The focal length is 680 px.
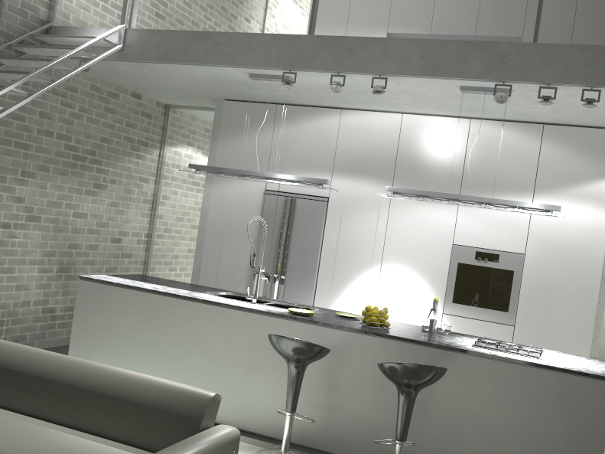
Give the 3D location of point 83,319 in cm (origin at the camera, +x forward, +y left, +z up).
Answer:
(600, 192, -81)

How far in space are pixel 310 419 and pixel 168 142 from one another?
5017 millimetres

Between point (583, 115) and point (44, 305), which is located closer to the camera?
point (583, 115)

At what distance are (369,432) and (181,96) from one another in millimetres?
4750

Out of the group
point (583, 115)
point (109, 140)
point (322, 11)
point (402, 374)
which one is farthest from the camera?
point (322, 11)

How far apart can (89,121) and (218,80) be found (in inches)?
67.7

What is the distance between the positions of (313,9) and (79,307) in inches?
129

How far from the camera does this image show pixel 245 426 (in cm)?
537

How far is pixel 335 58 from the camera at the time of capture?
224 inches

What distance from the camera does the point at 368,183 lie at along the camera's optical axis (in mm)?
7081

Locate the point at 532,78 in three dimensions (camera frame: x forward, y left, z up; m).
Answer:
(5.08, -1.74, 1.12)

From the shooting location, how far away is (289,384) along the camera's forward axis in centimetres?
475

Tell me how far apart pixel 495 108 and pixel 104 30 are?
3.76m

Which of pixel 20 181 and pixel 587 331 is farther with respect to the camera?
pixel 20 181

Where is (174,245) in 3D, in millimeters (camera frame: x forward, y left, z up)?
(8675, 1621, -234)

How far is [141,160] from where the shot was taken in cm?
850

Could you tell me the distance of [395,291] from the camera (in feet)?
22.7

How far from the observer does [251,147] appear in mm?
7615

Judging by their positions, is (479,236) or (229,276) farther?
(229,276)

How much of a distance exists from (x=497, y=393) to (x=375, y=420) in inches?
36.2

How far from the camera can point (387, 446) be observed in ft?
16.2

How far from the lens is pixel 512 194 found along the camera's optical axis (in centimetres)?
653

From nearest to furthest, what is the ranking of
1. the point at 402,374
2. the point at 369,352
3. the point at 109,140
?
the point at 402,374, the point at 369,352, the point at 109,140
